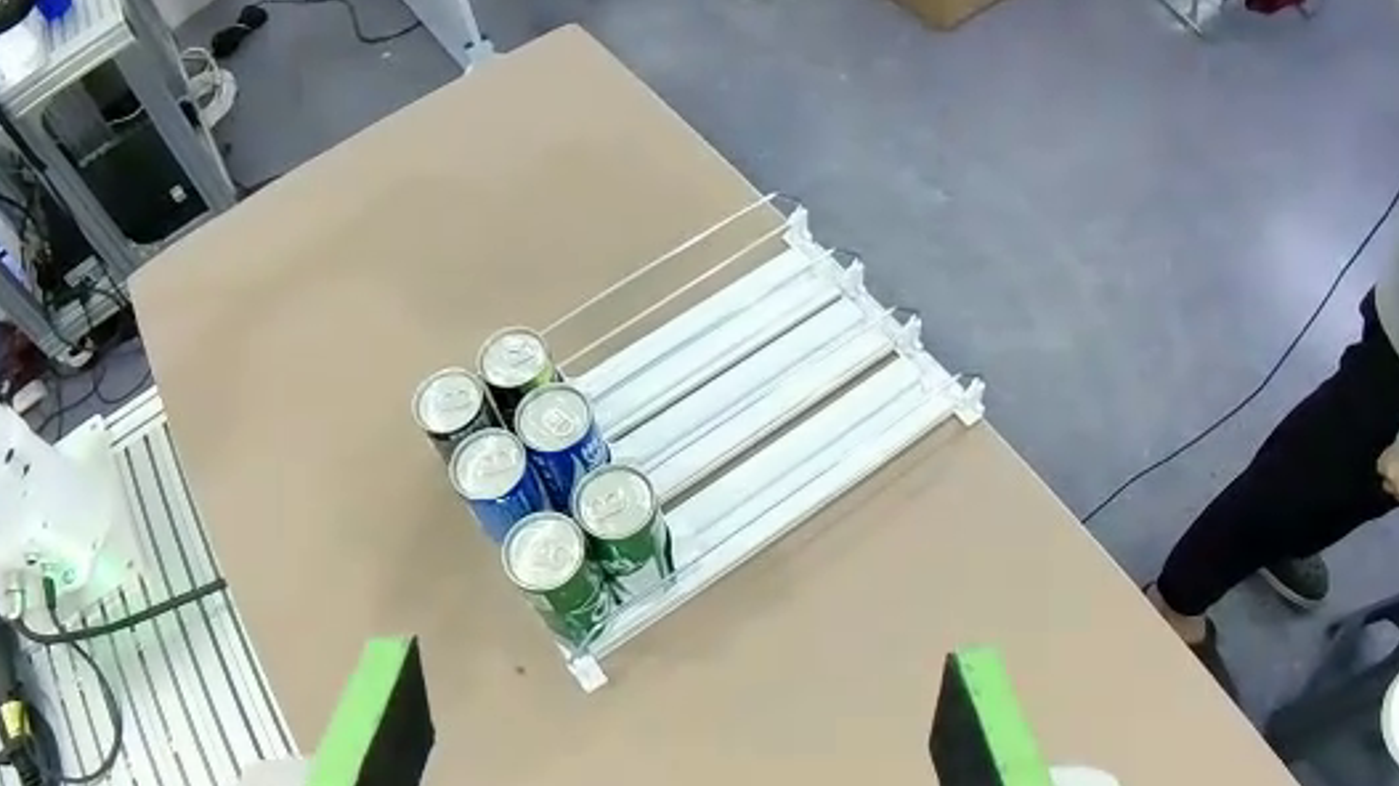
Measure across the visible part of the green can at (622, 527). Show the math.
Real size ≈ 4.9 cm
Opposite edges: (590, 543), (659, 510)
Size in the image = √((659 - 590)² + (543 - 510)²) = 76 px
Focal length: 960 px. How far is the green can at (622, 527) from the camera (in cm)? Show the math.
Distance = focal length · real size / size in the image = 960 · 4.9 / 76 = 61.9 cm
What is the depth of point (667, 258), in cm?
86.3
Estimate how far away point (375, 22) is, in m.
2.533
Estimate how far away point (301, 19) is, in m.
2.613
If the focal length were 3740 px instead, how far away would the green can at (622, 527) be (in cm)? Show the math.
Distance = focal length · real size / size in the image = 3740 · 4.9 / 76 = 241.1 cm
